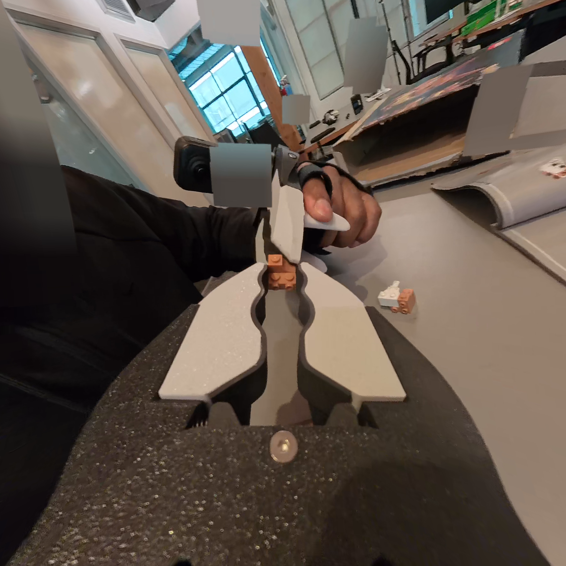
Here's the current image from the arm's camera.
Prompt: How much more remote from the camera is point (x=312, y=407) than point (x=313, y=498)?
Options: 21.6 centimetres | 13.6 centimetres
Response: 13.6 centimetres

